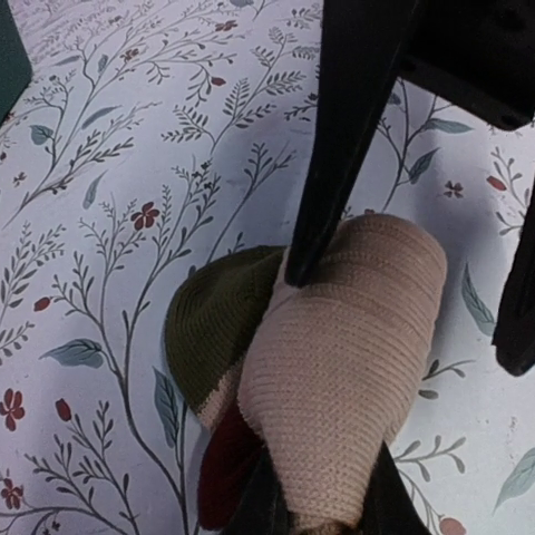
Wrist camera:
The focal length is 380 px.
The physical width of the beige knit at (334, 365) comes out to 4 cm.
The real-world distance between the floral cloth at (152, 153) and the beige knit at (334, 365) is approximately 15 cm.
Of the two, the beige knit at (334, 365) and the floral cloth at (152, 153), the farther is the floral cloth.
